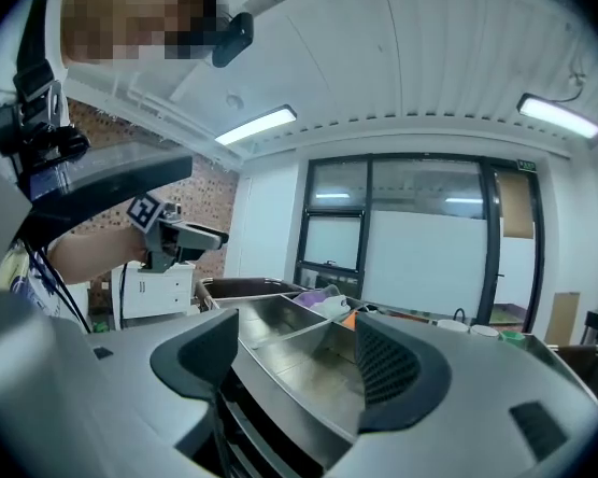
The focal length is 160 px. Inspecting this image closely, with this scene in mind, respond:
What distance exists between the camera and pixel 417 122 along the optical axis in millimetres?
1351

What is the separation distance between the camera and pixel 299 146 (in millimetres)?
2138

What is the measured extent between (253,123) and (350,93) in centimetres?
105.6

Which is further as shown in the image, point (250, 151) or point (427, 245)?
point (250, 151)

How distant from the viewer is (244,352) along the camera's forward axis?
8.51 inches

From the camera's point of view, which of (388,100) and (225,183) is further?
(225,183)

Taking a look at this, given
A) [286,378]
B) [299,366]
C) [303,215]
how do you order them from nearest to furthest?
[286,378]
[299,366]
[303,215]

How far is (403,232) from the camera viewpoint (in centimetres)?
178.6

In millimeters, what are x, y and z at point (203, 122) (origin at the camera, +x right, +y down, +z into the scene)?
(-1275, -1545, 1700)

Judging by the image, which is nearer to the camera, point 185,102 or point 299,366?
point 299,366

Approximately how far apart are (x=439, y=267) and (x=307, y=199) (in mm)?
1980

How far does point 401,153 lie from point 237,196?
2702mm

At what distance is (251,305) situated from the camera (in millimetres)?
447

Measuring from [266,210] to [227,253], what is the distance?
111.4cm

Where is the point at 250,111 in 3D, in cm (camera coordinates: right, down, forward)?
(-62.3, -160.0, 168.3)

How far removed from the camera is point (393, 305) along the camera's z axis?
176.7 cm

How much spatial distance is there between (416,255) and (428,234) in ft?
0.979

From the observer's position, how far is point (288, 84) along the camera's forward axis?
1271 mm

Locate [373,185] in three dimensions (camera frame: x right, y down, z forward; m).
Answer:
(1.001, -0.713, 1.997)

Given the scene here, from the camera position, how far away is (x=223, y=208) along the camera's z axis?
263.1cm

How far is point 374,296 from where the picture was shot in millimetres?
1887

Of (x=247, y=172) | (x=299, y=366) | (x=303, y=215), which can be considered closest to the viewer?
(x=299, y=366)

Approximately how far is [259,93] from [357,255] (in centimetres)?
223.1
